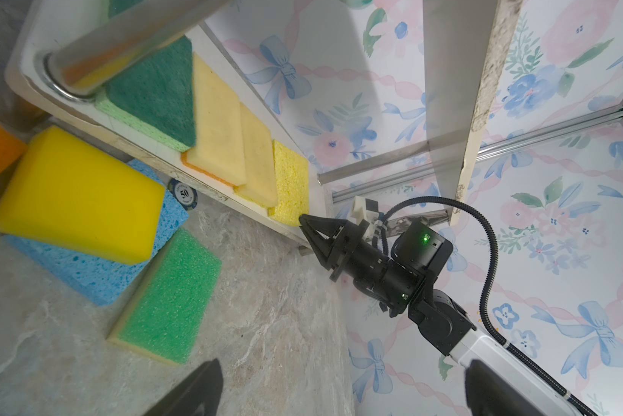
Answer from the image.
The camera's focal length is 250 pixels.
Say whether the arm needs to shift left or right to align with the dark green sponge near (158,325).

Left

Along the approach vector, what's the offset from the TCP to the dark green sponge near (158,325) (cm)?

11.5 cm

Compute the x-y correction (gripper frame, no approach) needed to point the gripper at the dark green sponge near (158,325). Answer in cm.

17.0 cm left, 9.4 cm down

